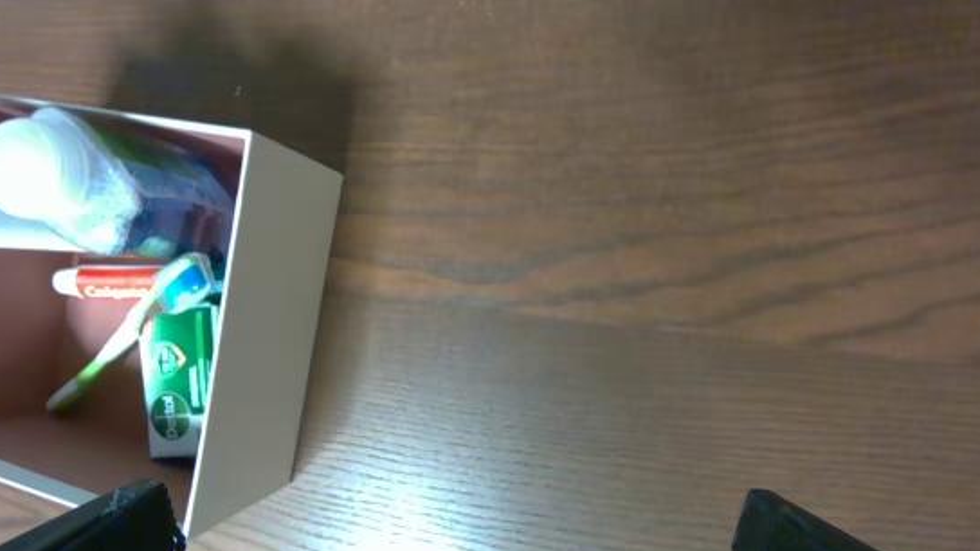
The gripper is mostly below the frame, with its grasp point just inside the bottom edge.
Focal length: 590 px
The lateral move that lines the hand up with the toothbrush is 142 mm to the left.
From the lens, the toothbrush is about 310 mm away.
